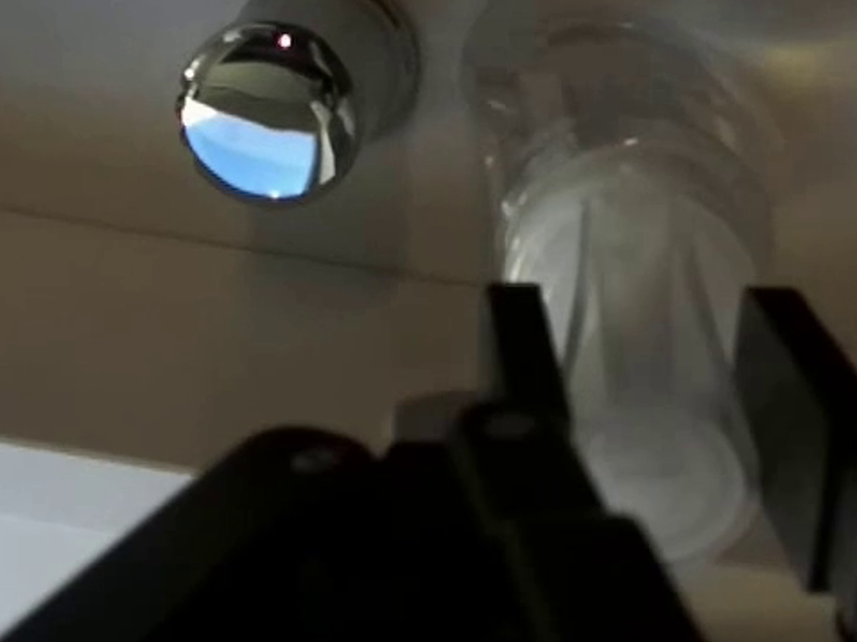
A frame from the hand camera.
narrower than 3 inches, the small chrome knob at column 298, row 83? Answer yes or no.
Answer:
yes
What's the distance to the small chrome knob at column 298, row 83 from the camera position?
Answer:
27.2 centimetres
